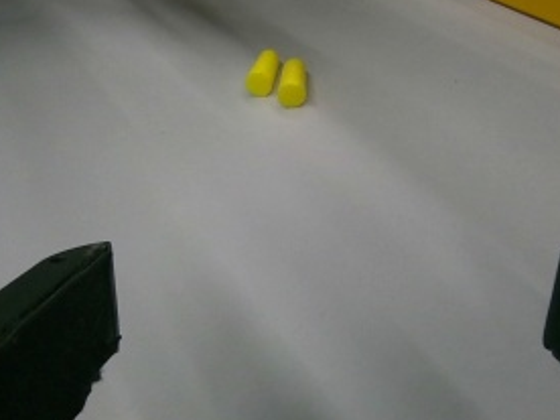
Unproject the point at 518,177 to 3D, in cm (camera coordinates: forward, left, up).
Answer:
(15.9, -8.7, 1.2)

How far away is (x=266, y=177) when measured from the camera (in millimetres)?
177

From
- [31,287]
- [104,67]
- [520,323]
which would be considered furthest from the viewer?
[104,67]

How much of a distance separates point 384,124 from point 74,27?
0.201m

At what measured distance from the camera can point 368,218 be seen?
15.8cm

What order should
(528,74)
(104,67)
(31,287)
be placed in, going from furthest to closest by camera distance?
1. (104,67)
2. (528,74)
3. (31,287)

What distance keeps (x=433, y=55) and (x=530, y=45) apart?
0.043m

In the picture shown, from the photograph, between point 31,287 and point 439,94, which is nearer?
point 31,287

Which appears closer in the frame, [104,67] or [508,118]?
[508,118]

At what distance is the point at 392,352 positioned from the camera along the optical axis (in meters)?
0.129

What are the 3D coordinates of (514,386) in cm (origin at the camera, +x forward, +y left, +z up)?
(11.8, -6.5, -4.9)

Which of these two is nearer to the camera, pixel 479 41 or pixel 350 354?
pixel 350 354

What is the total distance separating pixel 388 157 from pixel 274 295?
72mm

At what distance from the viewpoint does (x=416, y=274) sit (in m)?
0.142

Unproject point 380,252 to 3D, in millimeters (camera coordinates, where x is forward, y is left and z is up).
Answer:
(149, -34, -15)

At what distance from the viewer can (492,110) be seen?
0.180 metres

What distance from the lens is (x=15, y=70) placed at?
9.82 inches

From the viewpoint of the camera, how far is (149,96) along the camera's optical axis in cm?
21.8

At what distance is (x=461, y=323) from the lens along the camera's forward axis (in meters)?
0.131

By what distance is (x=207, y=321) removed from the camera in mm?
143

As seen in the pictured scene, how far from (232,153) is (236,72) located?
54 millimetres

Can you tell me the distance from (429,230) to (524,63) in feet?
0.326

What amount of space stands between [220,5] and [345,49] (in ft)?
0.291
